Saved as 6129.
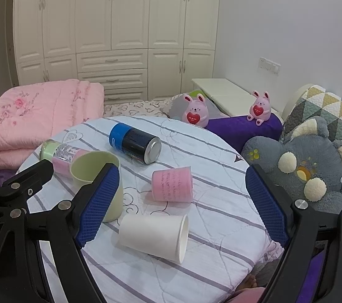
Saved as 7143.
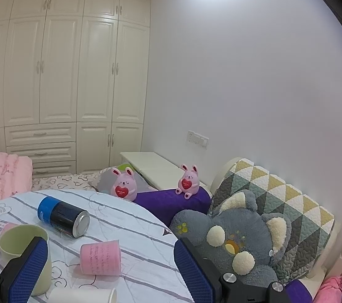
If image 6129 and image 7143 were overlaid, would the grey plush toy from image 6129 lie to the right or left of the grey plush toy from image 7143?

Right.

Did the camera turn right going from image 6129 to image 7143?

Yes.

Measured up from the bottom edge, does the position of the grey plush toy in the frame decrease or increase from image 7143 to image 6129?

Increase.

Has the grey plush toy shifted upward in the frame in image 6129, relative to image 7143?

Yes.

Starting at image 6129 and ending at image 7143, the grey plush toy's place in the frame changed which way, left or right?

Left.

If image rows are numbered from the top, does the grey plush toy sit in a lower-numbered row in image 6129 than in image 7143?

Yes.

